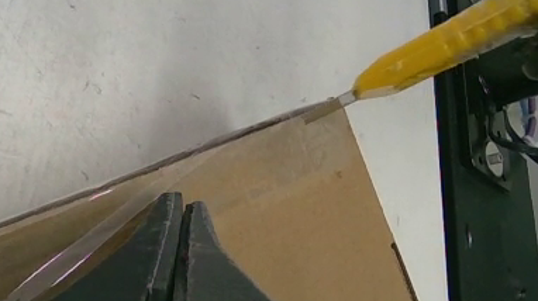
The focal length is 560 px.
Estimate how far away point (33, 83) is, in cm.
20.6
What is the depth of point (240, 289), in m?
0.087
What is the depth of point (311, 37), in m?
0.332
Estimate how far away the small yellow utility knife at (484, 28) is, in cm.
13.4
